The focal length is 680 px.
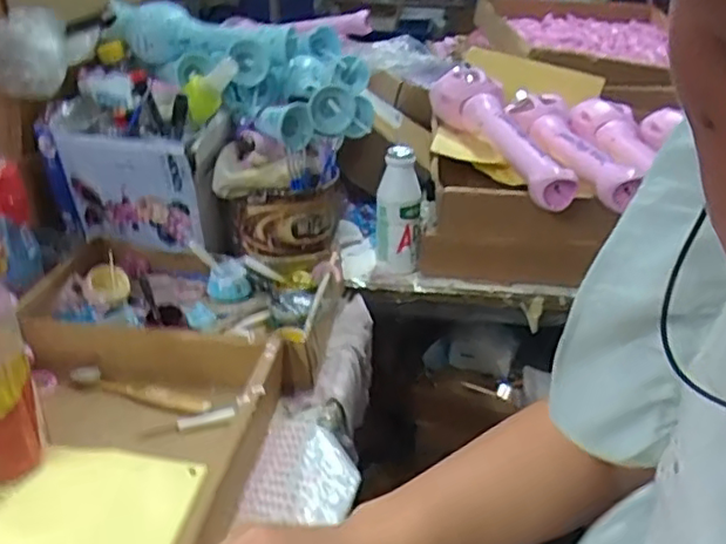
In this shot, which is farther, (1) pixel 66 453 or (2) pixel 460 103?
(2) pixel 460 103

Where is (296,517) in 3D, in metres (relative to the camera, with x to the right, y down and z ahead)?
(-0.047, 0.173, 0.474)

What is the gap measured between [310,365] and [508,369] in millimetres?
515

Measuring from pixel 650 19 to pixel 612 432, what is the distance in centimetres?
141.6

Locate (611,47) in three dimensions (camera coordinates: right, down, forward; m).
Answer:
(0.502, -0.455, 1.396)

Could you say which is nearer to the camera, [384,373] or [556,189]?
[556,189]

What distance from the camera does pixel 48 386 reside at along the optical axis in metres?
0.592

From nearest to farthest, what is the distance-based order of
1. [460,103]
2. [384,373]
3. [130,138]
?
[130,138]
[460,103]
[384,373]

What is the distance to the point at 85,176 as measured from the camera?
72.3cm

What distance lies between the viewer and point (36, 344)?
1.897 ft

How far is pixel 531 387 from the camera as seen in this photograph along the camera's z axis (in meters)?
0.970

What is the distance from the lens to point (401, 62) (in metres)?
1.213

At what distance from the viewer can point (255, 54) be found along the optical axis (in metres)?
0.725

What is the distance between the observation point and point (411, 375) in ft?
3.444

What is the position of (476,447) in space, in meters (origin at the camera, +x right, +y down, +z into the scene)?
(0.072, 0.111, 0.432)

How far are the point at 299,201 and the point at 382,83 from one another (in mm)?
539

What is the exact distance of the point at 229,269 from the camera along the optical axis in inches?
28.87

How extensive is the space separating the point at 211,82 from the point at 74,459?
40.4 centimetres

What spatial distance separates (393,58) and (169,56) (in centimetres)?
52.4

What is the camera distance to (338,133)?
0.740 m

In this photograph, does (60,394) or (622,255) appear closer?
(622,255)

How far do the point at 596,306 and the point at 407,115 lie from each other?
0.829 meters

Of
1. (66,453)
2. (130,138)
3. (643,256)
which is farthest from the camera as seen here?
(130,138)
